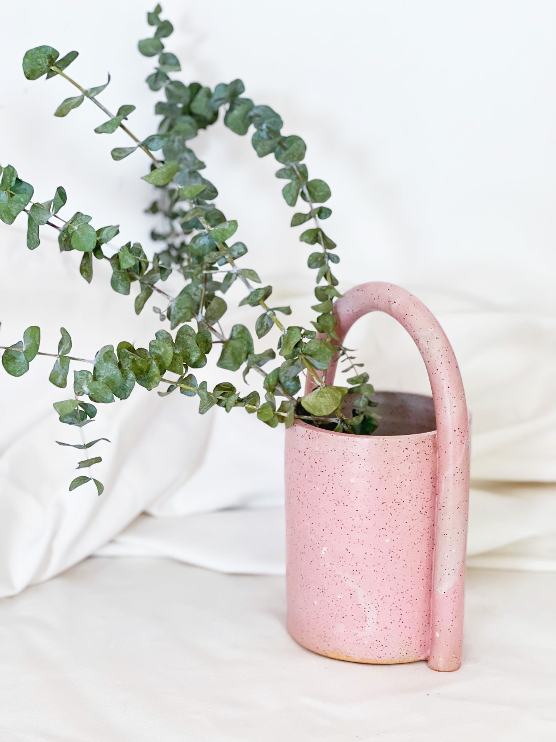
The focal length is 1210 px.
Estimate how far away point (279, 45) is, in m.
1.069
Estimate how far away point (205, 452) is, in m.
1.031
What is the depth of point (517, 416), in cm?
105.9
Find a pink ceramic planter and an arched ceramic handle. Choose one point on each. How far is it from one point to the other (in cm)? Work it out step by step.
Pink ceramic planter: pixel (383, 514), depth: about 77.7 cm
Arched ceramic handle: pixel (448, 454), depth: about 76.7 cm
Offset across the image: about 5.6 cm
Depth offset = 77.7 - 76.7 = 1.0 cm
Total distance = sqrt(offset across the image^2 + depth offset^2) = sqrt(5.6^2 + 1.0^2) = 5.7 cm
